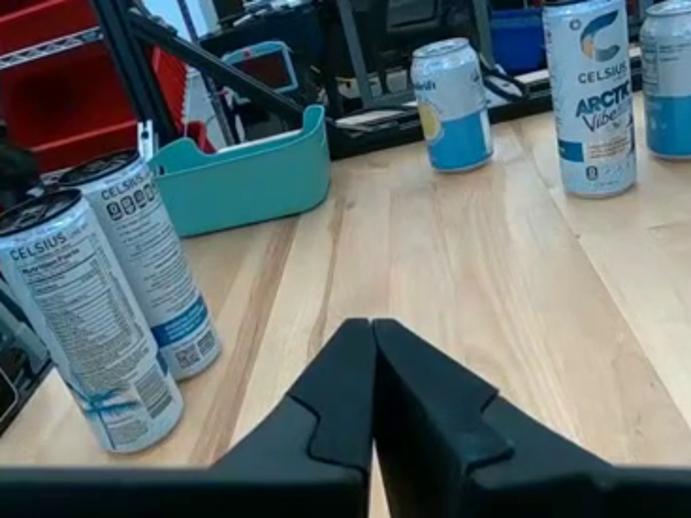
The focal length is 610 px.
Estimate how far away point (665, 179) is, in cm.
49.3
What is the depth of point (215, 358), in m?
0.44
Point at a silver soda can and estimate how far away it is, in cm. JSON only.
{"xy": [584, 12], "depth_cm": 43.1}
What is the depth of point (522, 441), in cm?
6.4
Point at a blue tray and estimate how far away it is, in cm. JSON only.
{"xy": [249, 183], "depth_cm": 63.2}
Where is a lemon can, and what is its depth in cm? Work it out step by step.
Position in the image: (447, 70)
Opposite edges: (438, 41), (467, 170)
Apparent size = √((467 − 438)² + (170 − 41)²) = 132 px
Physical size ≈ 12.9 cm
Depth = focal length × physical size / apparent size = 610 × 12.9 / 132 = 59.6 cm
